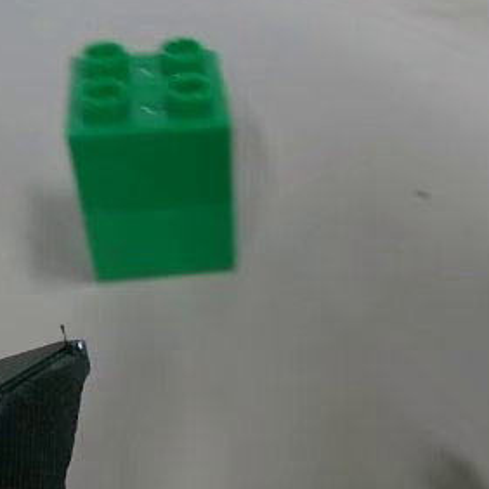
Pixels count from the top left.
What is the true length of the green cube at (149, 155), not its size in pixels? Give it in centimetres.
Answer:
4.6 centimetres
